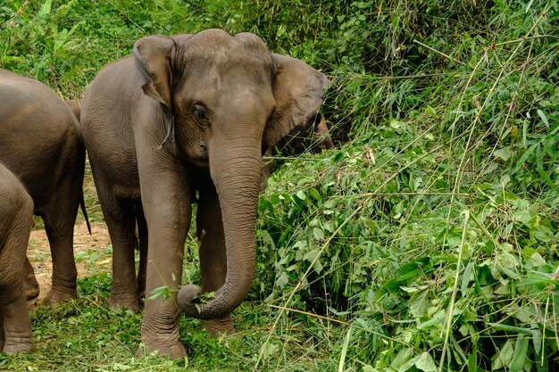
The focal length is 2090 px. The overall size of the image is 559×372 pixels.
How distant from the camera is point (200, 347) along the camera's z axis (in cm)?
1183

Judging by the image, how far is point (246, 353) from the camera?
1163cm

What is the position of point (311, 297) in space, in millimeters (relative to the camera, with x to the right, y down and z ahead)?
(192, 675, 12633)

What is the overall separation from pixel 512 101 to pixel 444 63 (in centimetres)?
345

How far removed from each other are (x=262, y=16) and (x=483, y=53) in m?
4.37

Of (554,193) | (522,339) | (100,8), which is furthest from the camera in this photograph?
(100,8)

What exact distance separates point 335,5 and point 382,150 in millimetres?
4455

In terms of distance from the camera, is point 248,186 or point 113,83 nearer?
point 248,186

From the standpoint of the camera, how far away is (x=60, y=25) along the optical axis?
2244 centimetres

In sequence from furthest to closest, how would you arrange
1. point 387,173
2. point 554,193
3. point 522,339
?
1. point 387,173
2. point 554,193
3. point 522,339

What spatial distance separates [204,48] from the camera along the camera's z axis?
11.1 meters

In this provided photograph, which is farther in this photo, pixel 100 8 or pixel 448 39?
pixel 100 8

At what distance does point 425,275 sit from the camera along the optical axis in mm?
9500

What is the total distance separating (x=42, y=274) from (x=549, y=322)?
8.80 metres

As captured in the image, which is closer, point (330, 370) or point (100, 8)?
point (330, 370)

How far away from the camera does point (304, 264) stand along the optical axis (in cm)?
1251

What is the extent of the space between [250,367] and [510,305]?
278cm

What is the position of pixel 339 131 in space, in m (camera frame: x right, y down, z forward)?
(0.45, -0.40, 15.43)

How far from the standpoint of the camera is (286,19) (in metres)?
17.4

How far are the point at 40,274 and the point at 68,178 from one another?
2081 mm

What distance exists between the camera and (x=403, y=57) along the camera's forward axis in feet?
52.4

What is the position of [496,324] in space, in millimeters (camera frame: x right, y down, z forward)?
(867, 554, 8367)

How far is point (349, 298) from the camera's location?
36.3ft
